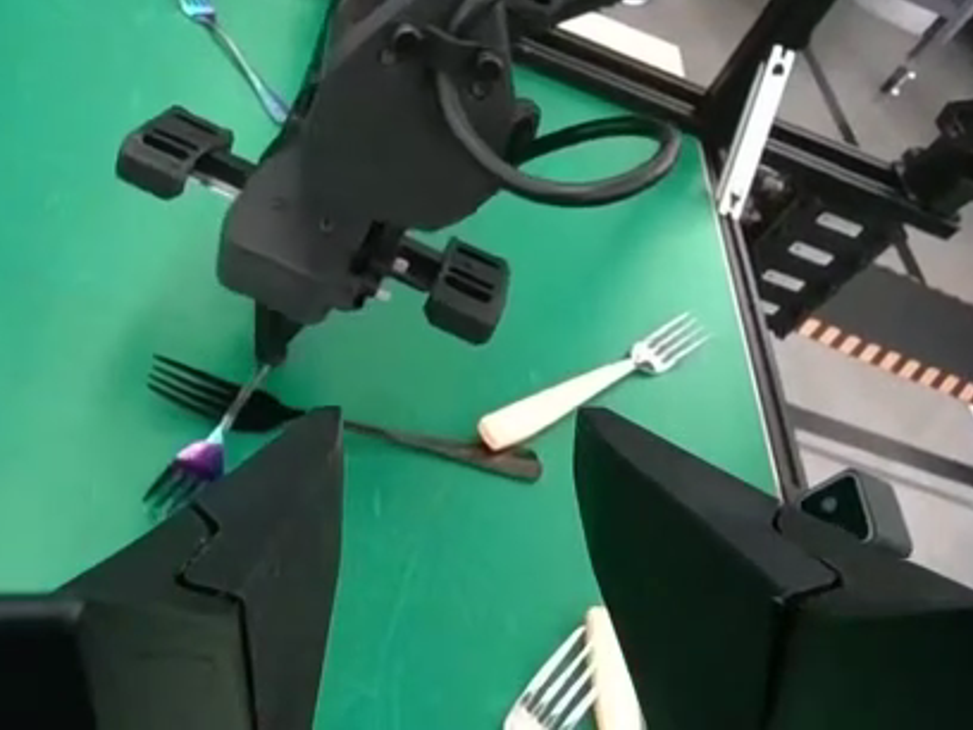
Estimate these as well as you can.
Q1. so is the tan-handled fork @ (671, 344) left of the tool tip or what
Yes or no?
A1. no

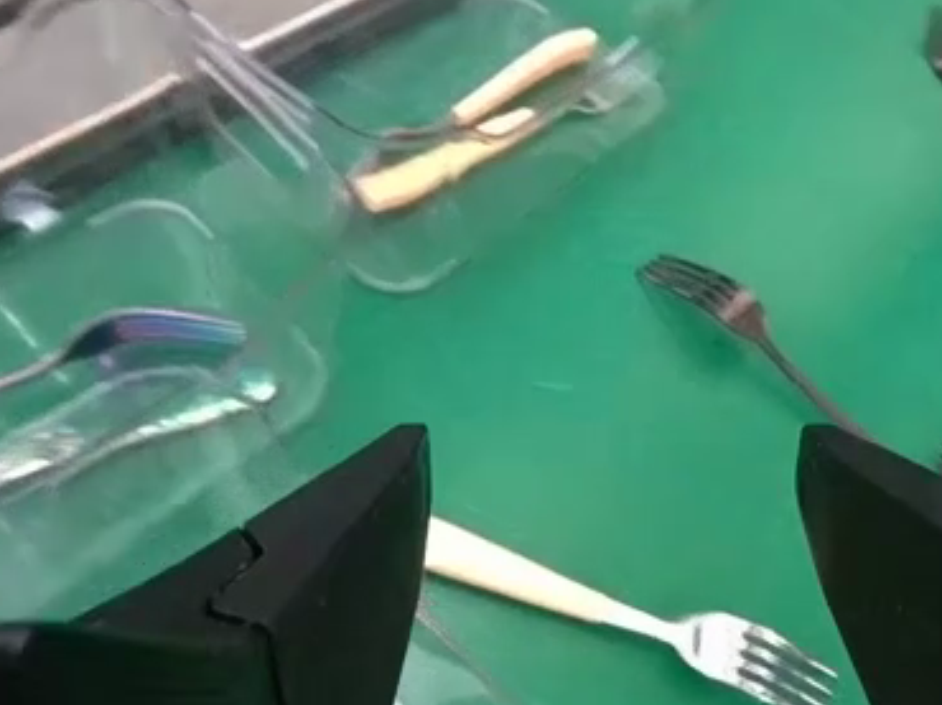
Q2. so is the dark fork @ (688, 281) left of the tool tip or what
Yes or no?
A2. no

